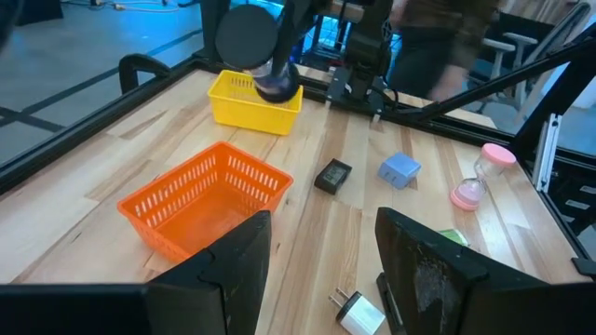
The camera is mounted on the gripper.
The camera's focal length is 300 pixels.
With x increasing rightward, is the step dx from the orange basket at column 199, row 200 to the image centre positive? Yes.
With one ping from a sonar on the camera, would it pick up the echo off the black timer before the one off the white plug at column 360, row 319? No.
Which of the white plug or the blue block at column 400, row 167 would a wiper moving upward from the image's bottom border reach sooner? The white plug.
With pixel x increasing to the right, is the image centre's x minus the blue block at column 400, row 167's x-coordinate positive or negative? Negative.
